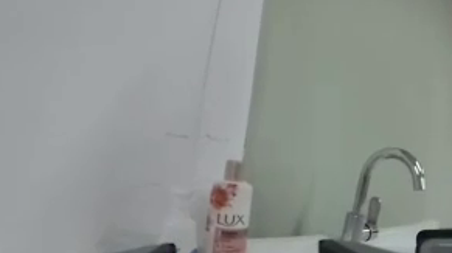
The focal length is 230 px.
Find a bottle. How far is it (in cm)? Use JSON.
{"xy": [226, 249], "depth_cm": 33.2}
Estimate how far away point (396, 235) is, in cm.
55.0
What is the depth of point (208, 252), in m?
0.34
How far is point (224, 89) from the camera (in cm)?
44.3
